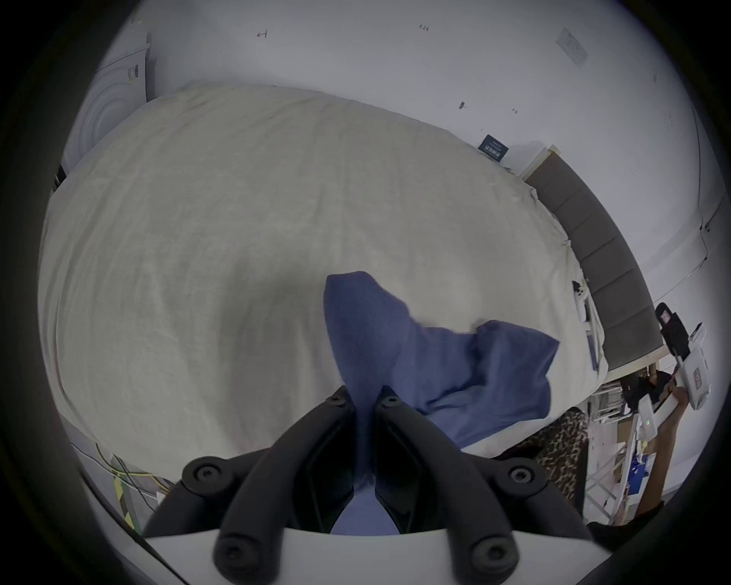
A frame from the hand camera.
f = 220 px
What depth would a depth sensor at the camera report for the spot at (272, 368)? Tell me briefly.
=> Close to 19.2 cm.
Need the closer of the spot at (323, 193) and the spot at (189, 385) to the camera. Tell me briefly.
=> The spot at (189, 385), I think.
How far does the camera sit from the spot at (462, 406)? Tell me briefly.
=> Depth: 22.9 cm.
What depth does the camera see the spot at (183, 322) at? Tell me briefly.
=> Somewhere near 17.4 cm.
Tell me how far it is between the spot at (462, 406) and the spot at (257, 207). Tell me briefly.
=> Estimated: 37.8 cm.
